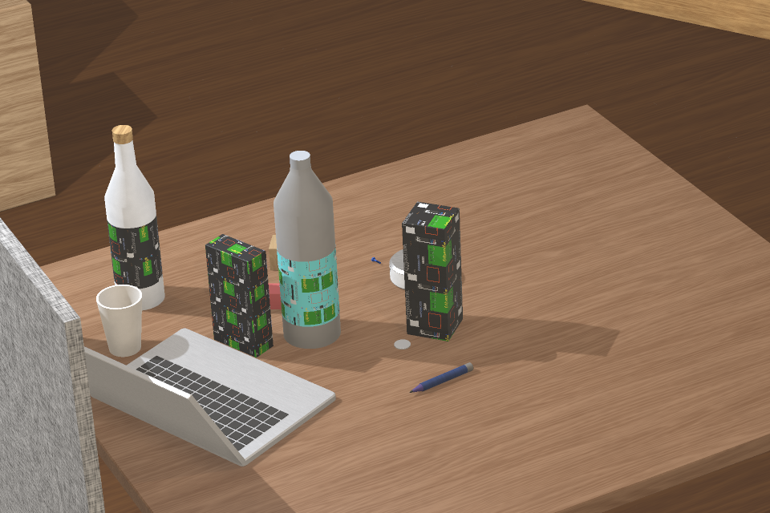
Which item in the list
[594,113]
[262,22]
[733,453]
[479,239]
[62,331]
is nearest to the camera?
[62,331]

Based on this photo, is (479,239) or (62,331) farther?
(479,239)

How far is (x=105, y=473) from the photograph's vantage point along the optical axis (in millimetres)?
4892

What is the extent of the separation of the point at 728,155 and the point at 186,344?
237.2 centimetres

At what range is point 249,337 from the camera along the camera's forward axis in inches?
148.02

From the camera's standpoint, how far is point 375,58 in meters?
6.355

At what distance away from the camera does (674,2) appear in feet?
21.151

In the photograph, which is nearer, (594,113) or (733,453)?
(733,453)

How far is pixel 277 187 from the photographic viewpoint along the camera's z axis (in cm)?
582.0

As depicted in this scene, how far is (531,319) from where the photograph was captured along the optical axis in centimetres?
383.1

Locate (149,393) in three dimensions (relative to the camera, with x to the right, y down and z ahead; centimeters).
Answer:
(-32.7, 19.0, 348.0)

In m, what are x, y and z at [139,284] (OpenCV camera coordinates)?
(-0.379, 0.043, 3.875)

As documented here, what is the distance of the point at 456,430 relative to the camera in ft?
11.780

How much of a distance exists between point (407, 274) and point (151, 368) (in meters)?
0.406

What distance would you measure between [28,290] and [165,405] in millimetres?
548

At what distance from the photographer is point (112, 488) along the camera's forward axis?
484.8 centimetres

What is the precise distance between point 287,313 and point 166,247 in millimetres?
368
